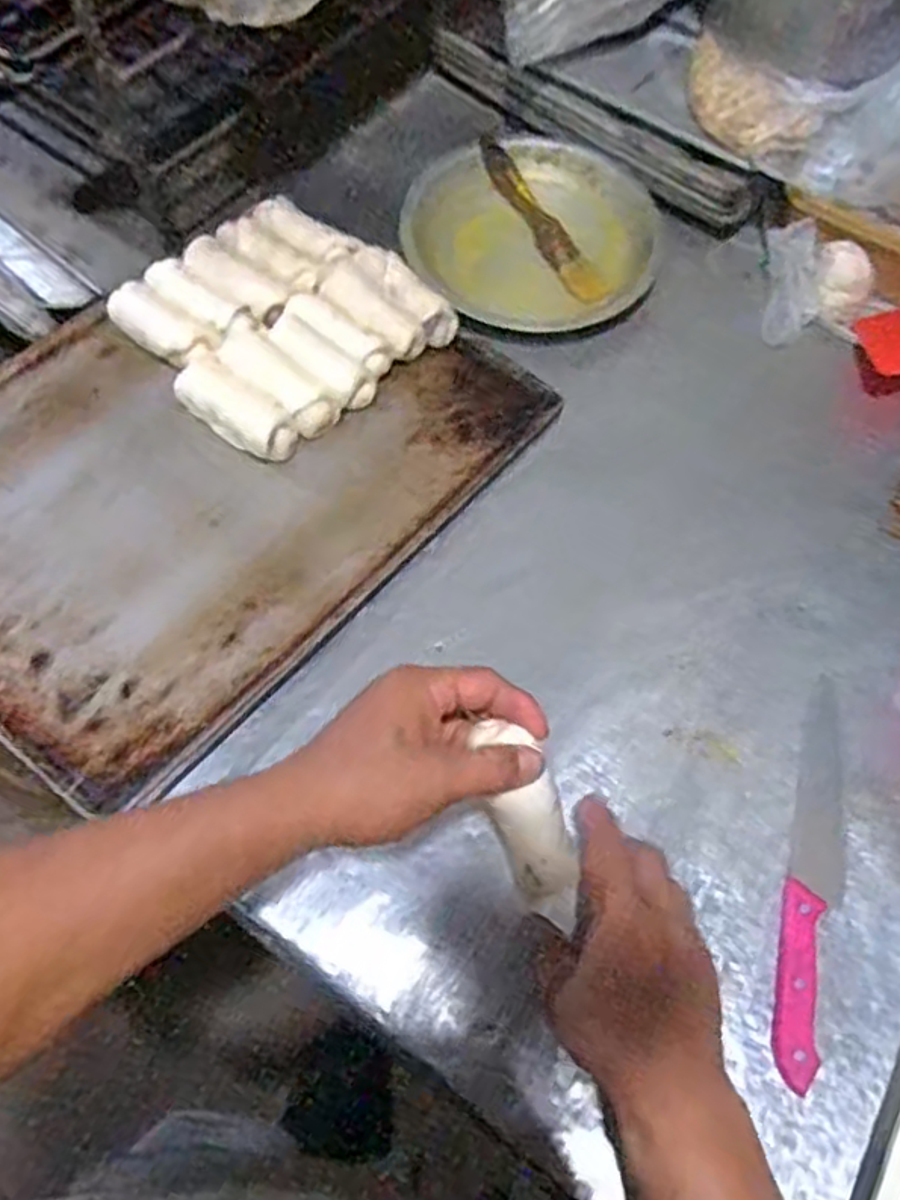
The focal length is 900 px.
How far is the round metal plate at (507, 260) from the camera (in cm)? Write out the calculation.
Endpoints: (398, 236), (661, 236)
Physical size ~ 22.4 cm
Size in the image = 661 - 398 = 263 px
Distance = focal length * physical size / size in the image = 900 * 22.4 / 263 = 76.7 cm
